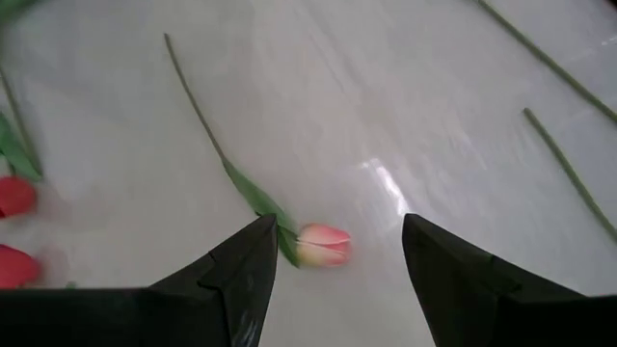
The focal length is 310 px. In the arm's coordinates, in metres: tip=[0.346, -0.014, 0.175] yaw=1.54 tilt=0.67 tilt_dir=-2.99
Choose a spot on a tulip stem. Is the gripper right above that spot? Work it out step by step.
Tulip stem: at (585, 196)
Spot straight below the gripper: (353, 255)
Gap right in the image ≈ 0.202 m
Gap up in the image ≈ 0.048 m
Image right, in the arm's axes = (cos(yaw), sin(yaw)) = (cos(1.54), sin(1.54)) = (0.031, 1.000)
Image up, in the arm's axes = (-sin(yaw), cos(yaw)) = (-1.000, 0.031)
Move = gap right × image right + gap up × image up = 0.202 × (0.031, 1.000) + 0.048 × (-1.000, 0.031) = (-0.042, 0.203) m
Goal = tip + move = (0.346, -0.014) + (-0.042, 0.203) = (0.304, 0.189) m
Distance to move = √((-0.042)² + 0.203²) = 0.207 m
Lined up (within 0.02 m)? 0.207 ≥ 0.02, so no
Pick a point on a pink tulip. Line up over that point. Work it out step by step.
Pink tulip: at (324, 245)
Spot straight below the gripper: (353, 255)
Gap right in the image ≈ -0.022 m
Gap up in the image ≈ 0.006 m
Image right, in the arm's axes = (cos(yaw), sin(yaw)) = (cos(1.54), sin(1.54)) = (0.031, 1.000)
Image up, in the arm's axes = (-sin(yaw), cos(yaw)) = (-1.000, 0.031)
Move = gap right × image right + gap up × image up = -0.022 × (0.031, 1.000) + 0.006 × (-1.000, 0.031) = (-0.007, -0.022) m
Goal = tip + move = (0.346, -0.014) + (-0.007, -0.022) = (0.339, -0.036) m
Distance to move = √((-0.007)² + (-0.022)²) = 0.023 m
Lined up before moving (within 0.02 m)? 0.023 ≥ 0.02, so no
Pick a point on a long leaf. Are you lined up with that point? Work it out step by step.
Long leaf: at (262, 203)
Spot straight below the gripper: (353, 255)
Gap right in the image ≈ -0.080 m
Gap up in the image ≈ 0.046 m
Image right, in the arm's axes = (cos(yaw), sin(yaw)) = (cos(1.54), sin(1.54)) = (0.031, 1.000)
Image up, in the arm's axes = (-sin(yaw), cos(yaw)) = (-1.000, 0.031)
Move = gap right × image right + gap up × image up = -0.080 × (0.031, 1.000) + 0.046 × (-1.000, 0.031) = (-0.048, -0.079) m
Goal = tip + move = (0.346, -0.014) + (-0.048, -0.079) = (0.298, -0.093) m
Distance to move = √((-0.048)² + (-0.079)²) = 0.092 m
Lined up (within 0.02 m)? 0.092 ≥ 0.02, so no
